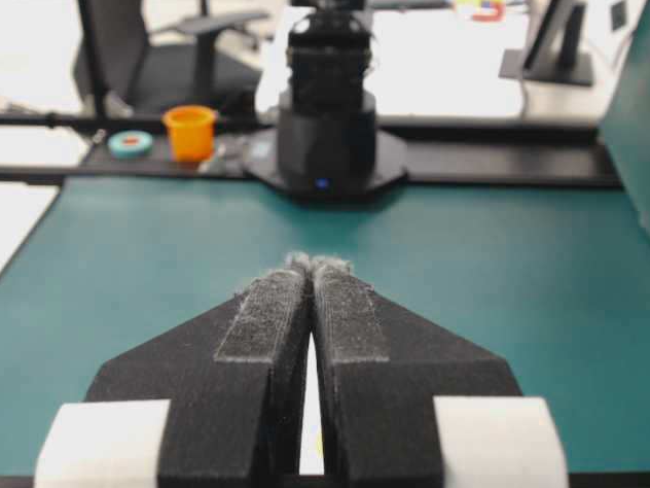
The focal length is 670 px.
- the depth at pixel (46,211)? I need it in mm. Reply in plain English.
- The range from the camera to pixel (46,211) is 738mm.
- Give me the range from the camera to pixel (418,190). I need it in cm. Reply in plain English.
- The depth of pixel (418,190) is 81.3cm.
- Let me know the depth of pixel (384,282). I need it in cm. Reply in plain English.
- Measured from the camera, pixel (384,282) is 64.8cm away.
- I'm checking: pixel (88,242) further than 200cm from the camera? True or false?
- false
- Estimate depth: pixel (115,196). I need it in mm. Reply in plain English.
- Along the camera's viewing axis, pixel (115,196) is 774mm out.
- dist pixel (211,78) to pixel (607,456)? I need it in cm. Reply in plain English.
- The estimated distance from pixel (607,456) to pixel (211,78) is 161.1cm.
